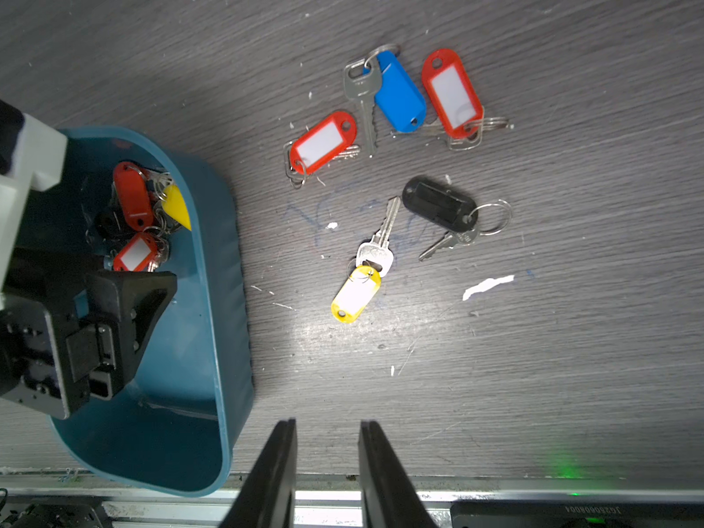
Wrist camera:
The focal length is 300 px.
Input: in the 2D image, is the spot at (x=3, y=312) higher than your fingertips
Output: Yes.
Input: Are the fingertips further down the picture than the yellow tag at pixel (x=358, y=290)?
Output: Yes.
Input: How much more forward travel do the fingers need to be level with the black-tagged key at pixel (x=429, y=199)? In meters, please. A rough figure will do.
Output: 0.13 meters.
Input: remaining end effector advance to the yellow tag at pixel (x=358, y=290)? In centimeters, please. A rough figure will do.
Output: 12 centimeters.
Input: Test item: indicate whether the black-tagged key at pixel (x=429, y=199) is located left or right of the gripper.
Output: Right.
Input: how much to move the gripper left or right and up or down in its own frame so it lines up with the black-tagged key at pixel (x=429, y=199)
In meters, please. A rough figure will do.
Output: Right: 0.06 meters, up: 0.04 meters.
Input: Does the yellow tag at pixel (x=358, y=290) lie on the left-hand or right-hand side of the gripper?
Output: Right.
